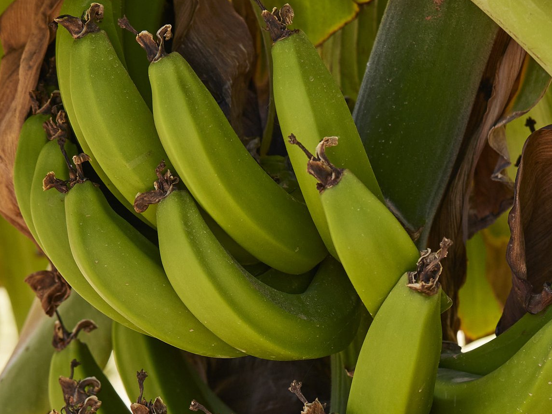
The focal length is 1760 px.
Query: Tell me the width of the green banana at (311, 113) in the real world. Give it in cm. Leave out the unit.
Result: 3.7
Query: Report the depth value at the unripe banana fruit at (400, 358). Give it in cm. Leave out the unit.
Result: 89.8
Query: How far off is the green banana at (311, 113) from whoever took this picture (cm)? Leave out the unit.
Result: 91.8
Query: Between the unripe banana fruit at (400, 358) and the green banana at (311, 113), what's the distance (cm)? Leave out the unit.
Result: 13.7
